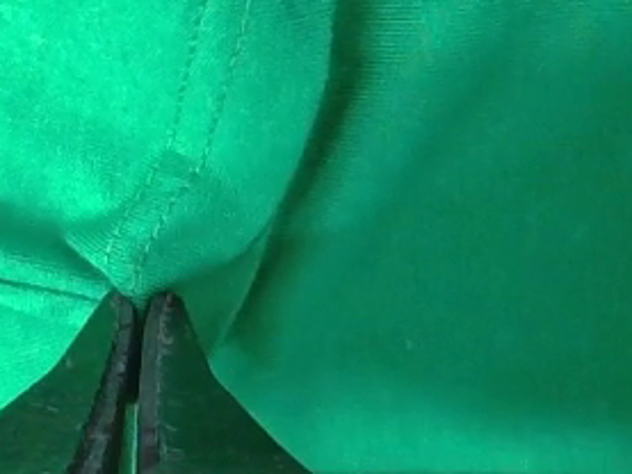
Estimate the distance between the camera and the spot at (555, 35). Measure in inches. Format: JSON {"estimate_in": 5.2}
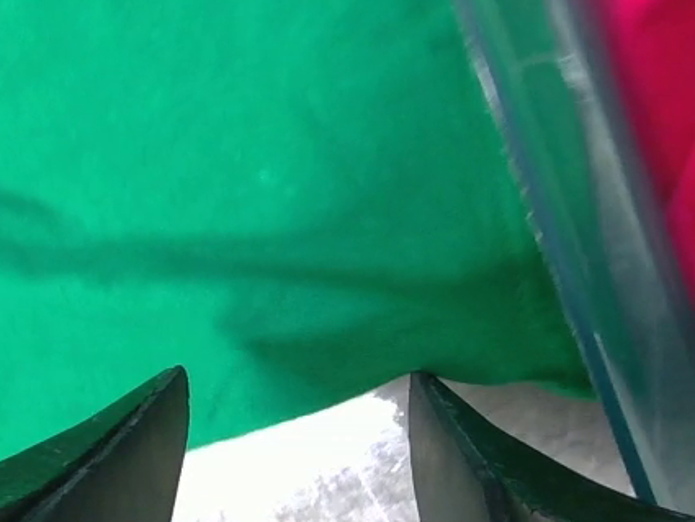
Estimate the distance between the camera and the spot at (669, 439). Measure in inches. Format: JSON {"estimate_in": 5.9}
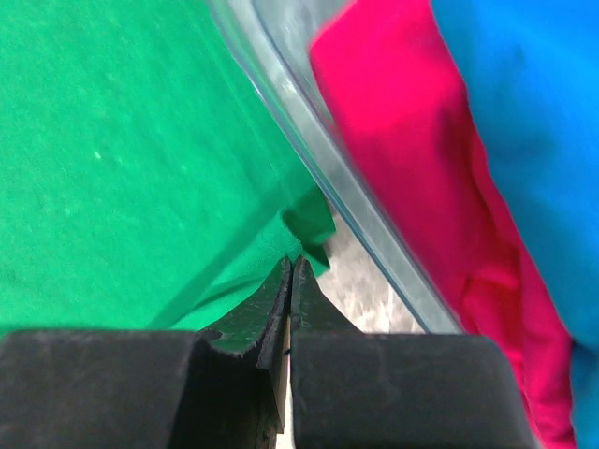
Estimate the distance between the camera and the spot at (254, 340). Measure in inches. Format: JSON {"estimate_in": 2.8}
